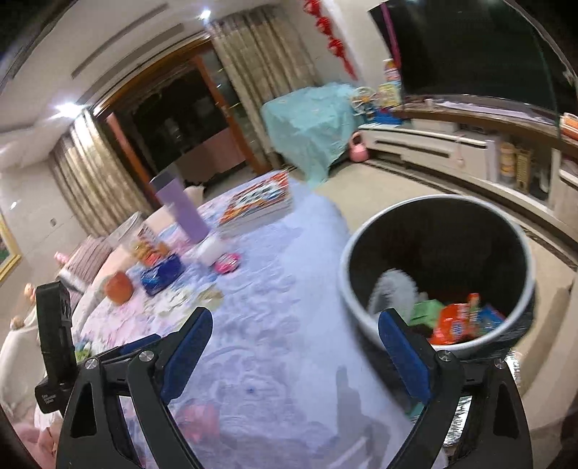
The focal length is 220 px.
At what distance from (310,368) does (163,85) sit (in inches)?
150.78

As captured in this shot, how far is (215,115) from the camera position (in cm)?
292.3

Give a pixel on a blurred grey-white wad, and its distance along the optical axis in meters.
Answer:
(395, 288), 0.243 meters

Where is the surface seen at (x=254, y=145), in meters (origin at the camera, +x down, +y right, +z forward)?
(-1.303, -0.502, 2.582)

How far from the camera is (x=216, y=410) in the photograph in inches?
6.48

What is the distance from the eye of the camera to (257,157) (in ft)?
8.720

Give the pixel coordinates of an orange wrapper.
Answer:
(456,322)

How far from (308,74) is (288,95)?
523 millimetres

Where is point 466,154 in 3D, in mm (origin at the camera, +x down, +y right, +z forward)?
(-467, 858, 785)

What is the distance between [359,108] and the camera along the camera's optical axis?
149.8 centimetres

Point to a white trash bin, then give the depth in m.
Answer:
(347, 267), 0.214 m

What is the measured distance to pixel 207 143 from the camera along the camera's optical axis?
3.247m

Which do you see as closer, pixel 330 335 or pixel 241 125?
pixel 330 335

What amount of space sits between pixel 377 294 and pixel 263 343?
142mm

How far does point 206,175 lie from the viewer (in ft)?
11.668

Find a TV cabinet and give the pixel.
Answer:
[426,144]

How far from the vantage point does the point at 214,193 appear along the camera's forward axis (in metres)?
3.075

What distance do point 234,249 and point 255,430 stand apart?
31.1 cm

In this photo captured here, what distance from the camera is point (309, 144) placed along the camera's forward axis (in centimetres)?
163.9

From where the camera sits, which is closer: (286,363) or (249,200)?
(286,363)

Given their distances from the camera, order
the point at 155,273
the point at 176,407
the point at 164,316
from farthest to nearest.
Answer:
1. the point at 155,273
2. the point at 164,316
3. the point at 176,407
